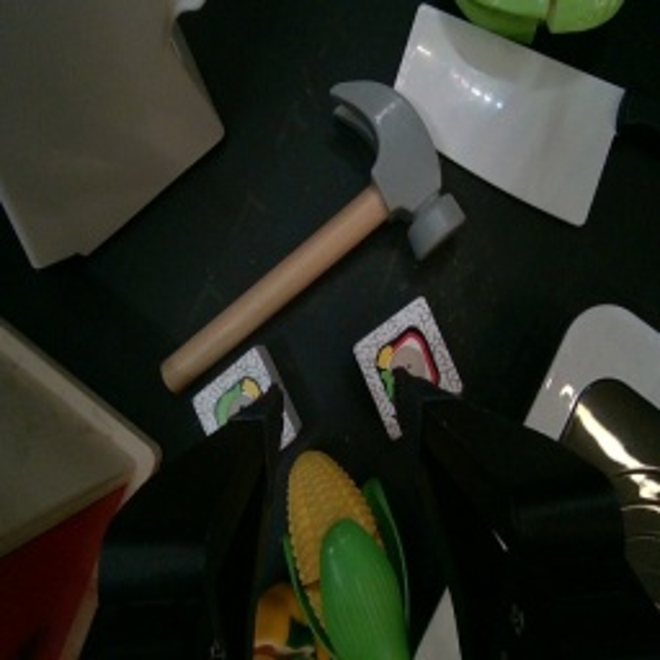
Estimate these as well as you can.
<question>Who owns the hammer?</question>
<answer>Can't tell from the photo.</answer>
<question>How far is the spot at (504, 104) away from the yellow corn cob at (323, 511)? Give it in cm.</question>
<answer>17.0 cm</answer>
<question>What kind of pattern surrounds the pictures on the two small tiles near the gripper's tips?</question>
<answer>They have a white border covered in fine dark, crackle-like lines.</answer>
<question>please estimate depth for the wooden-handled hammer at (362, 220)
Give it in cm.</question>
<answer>19.5 cm</answer>
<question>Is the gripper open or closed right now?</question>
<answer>The gripper is open, with a clear gap between its two black fingers.</answer>
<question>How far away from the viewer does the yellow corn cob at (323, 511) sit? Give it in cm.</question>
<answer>17.6 cm</answer>
